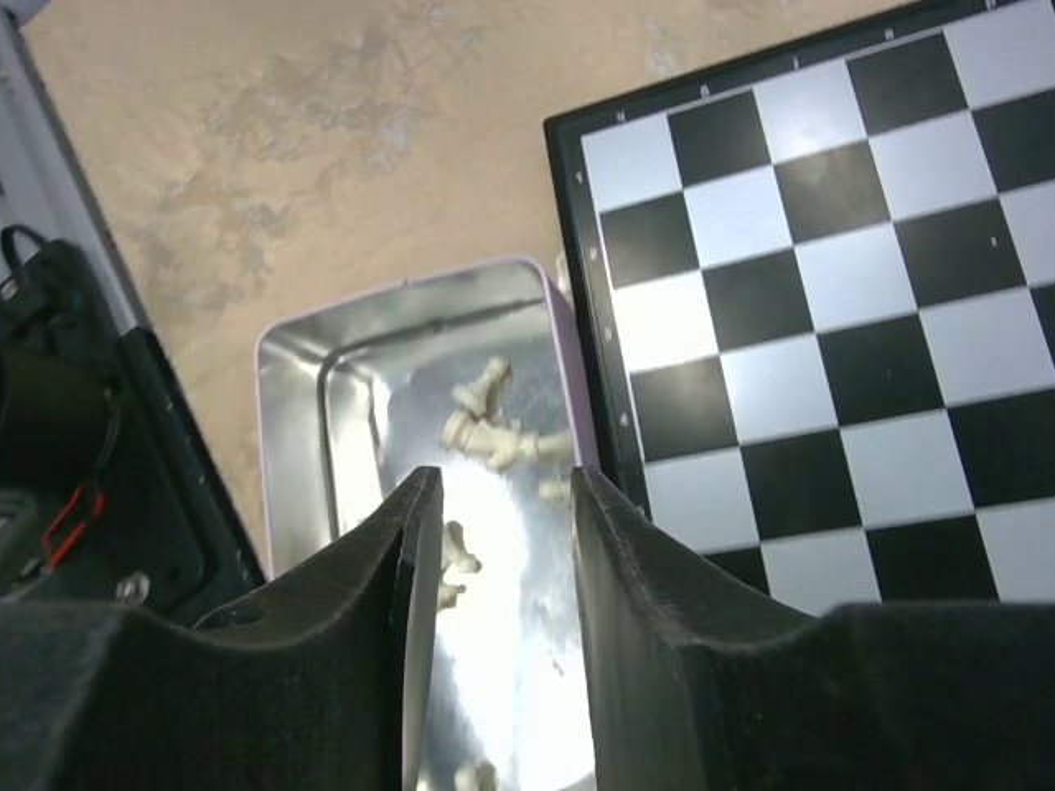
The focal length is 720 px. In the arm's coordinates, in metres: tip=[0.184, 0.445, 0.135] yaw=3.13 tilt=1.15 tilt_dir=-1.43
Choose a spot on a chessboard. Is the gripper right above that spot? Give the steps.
Chessboard: at (881, 213)
Spot straight below the gripper: (607, 518)
Offset right in the picture: about 0.097 m
Offset up in the picture: about 0.097 m
Picture right, in the arm's axes = (cos(yaw), sin(yaw)) = (cos(3.13), sin(3.13)) = (-1.000, 0.012)
Picture up, in the arm's axes = (-sin(yaw), cos(yaw)) = (-0.012, -1.000)
Move = offset right * picture right + offset up * picture up = 0.097 * (-1.000, 0.012) + 0.097 * (-0.012, -1.000) = (-0.098, -0.096) m
Target = tip + move = (0.184, 0.445) + (-0.098, -0.096) = (0.086, 0.349) m
Distance to move = sqrt((-0.098)^2 + (-0.096)^2) = 0.137 m
Lined up (within 0.02 m)? 0.137 >= 0.02, so no
